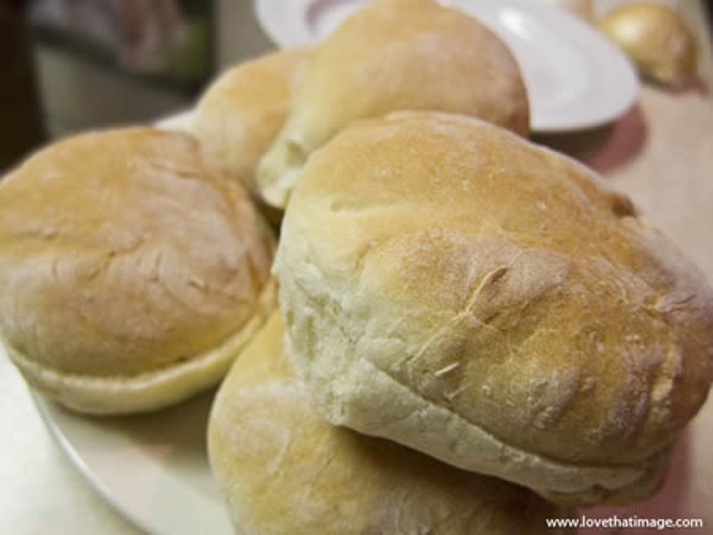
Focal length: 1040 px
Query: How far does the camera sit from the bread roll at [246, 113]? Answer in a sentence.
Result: The camera sees the bread roll at [246, 113] at a depth of 18 in.
